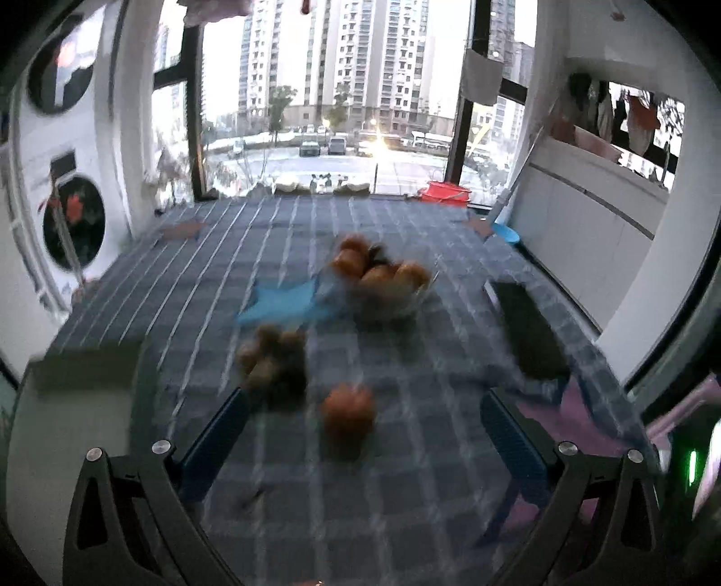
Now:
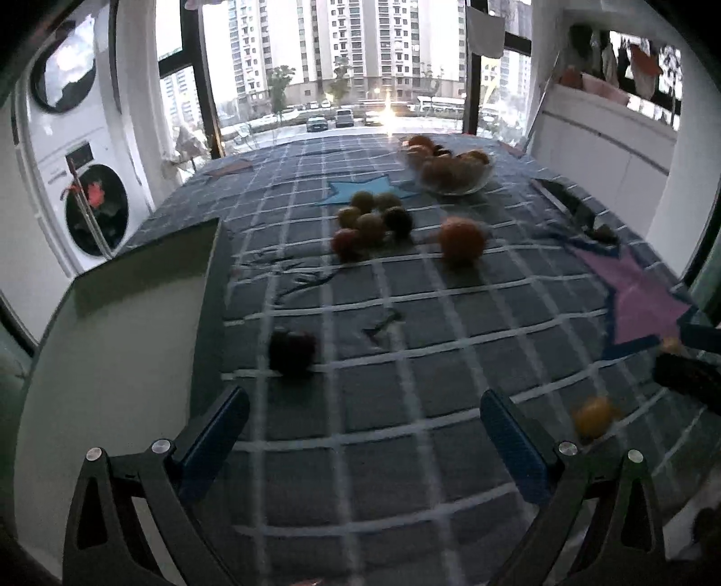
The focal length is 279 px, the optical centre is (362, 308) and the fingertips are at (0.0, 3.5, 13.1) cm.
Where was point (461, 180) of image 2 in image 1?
[389, 302]
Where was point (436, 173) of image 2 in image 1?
[362, 294]
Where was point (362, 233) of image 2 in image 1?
[253, 389]
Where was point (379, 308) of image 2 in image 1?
[248, 485]
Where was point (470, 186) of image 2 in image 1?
[399, 308]
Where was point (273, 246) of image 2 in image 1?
[179, 379]
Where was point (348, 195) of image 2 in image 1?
[262, 312]
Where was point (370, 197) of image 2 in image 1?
[275, 336]
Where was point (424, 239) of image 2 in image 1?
[319, 397]
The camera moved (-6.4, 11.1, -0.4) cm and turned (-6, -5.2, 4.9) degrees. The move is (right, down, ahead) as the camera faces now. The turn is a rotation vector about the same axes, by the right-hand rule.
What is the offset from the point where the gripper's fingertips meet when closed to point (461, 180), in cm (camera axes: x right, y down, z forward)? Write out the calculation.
Same point in image 1: (389, 302)
Lens distortion: too large to triangulate
Estimated depth ≈ 27.8 cm
Right of the camera ≈ 11.2 cm
Down from the camera ≈ -14.5 cm
From the fingertips = (right, down, depth) - fingertips = (11.2, -14.5, 27.8) - (0.0, 3.5, 13.1) = (11.2, -18.0, 14.7) cm
Between the fingers? no
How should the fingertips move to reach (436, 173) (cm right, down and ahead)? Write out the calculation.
Same point in image 1: (362, 294)
Lens distortion: too large to triangulate
Estimated depth ≈ 28.0 cm
Right of the camera ≈ 8.3 cm
Down from the camera ≈ -15.2 cm
From the fingertips = (right, down, depth) - fingertips = (8.3, -15.2, 28.0) - (0.0, 3.5, 13.1) = (8.3, -18.7, 14.9) cm
Between the fingers? no
